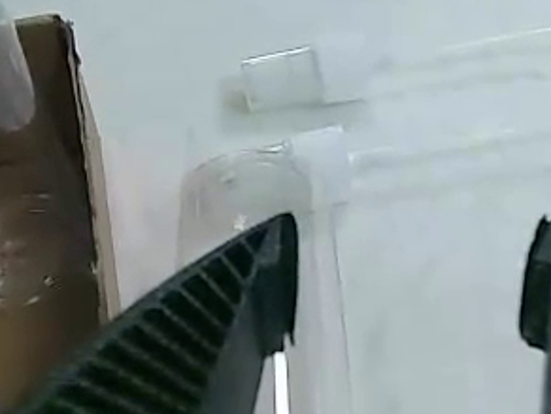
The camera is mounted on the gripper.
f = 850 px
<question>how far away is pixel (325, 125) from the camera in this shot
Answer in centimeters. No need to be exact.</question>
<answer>about 28 centimeters</answer>
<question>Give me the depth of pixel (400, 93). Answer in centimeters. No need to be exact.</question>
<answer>about 29 centimeters</answer>
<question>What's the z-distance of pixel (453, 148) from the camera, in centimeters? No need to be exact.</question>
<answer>about 27 centimeters</answer>
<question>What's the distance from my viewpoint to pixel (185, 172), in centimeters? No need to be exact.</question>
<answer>about 27 centimeters</answer>
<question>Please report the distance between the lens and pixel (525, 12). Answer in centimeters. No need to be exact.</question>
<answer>about 31 centimeters</answer>
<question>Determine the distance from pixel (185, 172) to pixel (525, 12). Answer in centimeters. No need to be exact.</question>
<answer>about 14 centimeters</answer>
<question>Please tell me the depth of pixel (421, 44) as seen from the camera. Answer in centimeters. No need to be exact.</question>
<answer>about 30 centimeters</answer>
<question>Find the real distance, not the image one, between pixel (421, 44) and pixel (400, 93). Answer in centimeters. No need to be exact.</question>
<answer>about 3 centimeters</answer>
